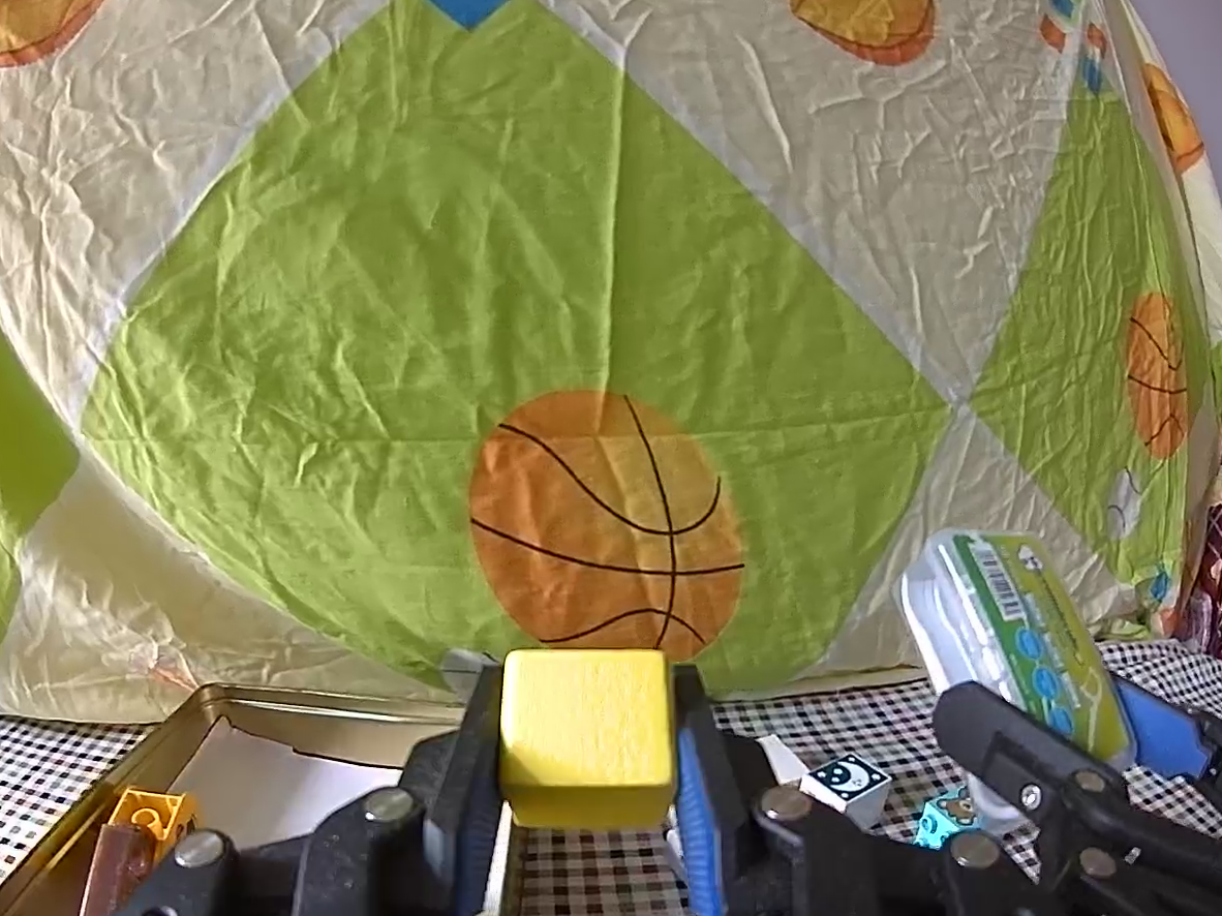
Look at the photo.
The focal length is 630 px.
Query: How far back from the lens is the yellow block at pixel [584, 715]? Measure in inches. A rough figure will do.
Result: 4 in
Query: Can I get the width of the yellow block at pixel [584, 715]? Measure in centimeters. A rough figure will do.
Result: 3 cm
